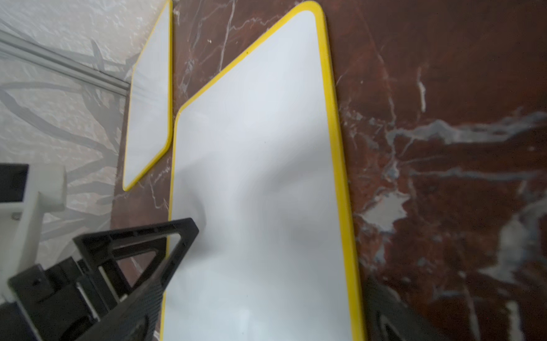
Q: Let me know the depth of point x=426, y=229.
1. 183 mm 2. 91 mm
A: 2.
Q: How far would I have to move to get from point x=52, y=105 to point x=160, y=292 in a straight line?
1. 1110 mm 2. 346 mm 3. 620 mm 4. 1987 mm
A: 3.
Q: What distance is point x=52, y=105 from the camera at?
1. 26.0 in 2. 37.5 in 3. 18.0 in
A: 3.
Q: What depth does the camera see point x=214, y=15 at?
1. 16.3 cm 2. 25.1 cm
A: 2.
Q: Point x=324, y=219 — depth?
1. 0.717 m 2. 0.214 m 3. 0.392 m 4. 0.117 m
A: 4.
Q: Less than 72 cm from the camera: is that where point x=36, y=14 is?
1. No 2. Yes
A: 2.
